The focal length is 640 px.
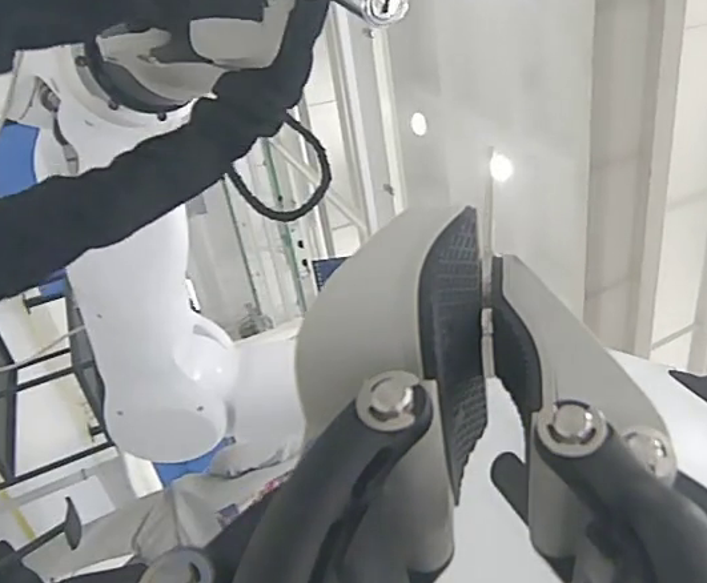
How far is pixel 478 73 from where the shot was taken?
17.596 feet

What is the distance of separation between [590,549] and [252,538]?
0.141ft

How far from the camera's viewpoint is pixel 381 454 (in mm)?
89

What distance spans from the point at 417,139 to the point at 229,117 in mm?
5897

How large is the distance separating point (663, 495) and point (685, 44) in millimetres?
4681

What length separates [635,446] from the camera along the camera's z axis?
8.4cm

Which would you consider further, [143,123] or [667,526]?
[143,123]

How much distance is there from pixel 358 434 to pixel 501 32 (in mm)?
5440

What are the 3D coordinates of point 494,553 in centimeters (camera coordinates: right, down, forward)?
(8.1, 15.2, 36.9)

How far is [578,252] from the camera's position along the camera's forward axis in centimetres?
539.9

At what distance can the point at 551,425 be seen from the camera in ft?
0.279

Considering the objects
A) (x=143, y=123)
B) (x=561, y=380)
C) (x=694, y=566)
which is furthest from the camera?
(x=143, y=123)

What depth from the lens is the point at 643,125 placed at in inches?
183.72

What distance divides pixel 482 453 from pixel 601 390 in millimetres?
346

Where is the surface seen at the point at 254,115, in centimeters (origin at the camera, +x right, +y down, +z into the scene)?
(-3.9, -7.1, 26.5)

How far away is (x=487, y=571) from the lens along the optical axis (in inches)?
14.27

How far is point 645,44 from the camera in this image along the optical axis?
14.354 ft

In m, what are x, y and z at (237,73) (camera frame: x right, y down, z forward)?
(-0.046, -0.086, 0.260)

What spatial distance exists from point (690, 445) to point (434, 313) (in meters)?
0.334

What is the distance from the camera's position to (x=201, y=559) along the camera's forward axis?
8.2cm

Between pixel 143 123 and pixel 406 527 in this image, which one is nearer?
pixel 406 527

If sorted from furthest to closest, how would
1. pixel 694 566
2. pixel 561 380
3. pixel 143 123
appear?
1. pixel 143 123
2. pixel 561 380
3. pixel 694 566
